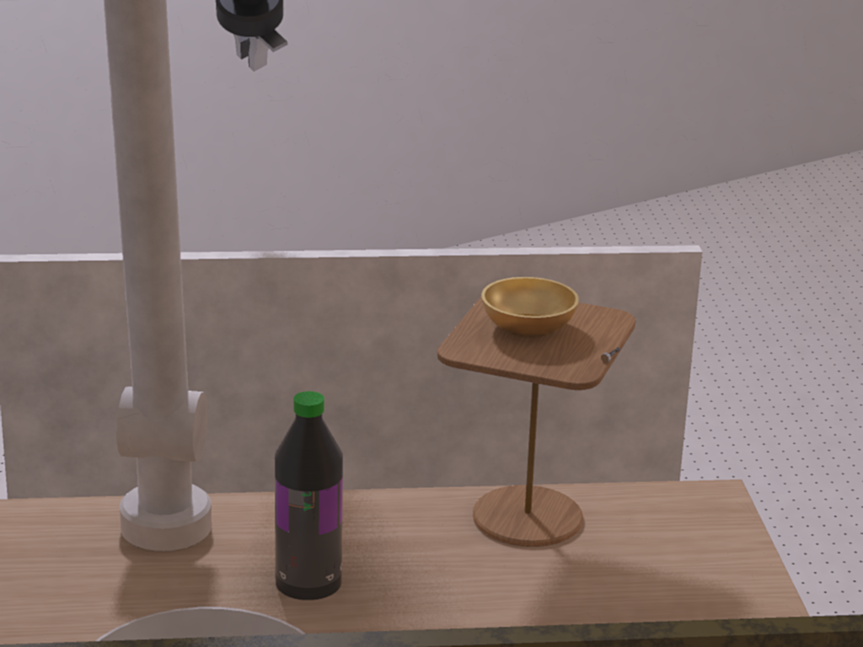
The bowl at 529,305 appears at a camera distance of 1.99 meters.
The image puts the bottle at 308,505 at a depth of 1.85 meters.
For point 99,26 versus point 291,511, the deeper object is point 99,26.
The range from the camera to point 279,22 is 2.25 meters.
